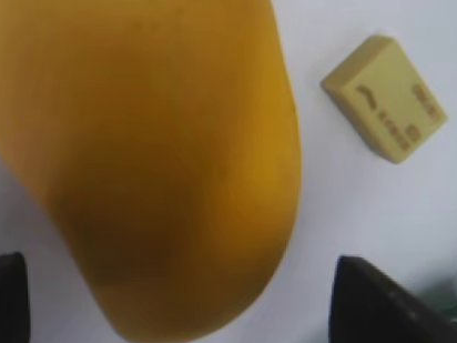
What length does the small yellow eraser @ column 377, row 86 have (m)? Roughly 0.03 m
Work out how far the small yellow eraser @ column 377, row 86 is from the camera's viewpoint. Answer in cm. Roughly 15 cm
